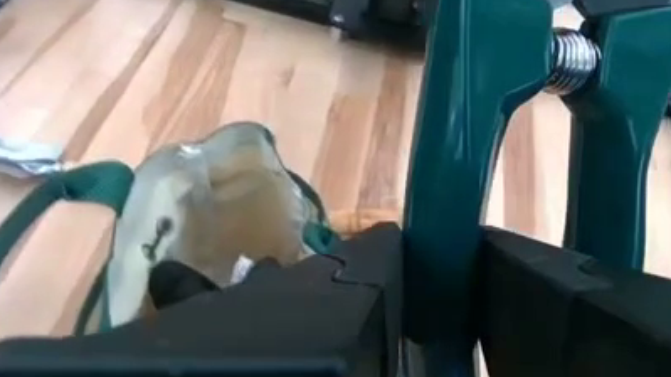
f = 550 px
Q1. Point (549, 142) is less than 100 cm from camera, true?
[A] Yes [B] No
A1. A

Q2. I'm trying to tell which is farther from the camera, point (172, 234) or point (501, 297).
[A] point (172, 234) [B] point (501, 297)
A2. A

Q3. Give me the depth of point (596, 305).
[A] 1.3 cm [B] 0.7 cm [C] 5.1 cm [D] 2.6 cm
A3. C

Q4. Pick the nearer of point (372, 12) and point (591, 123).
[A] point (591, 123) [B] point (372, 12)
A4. A

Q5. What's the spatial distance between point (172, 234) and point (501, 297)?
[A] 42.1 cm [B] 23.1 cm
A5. B

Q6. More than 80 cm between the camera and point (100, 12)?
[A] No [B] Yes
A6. A

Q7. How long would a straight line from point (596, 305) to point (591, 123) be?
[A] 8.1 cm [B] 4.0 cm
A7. A

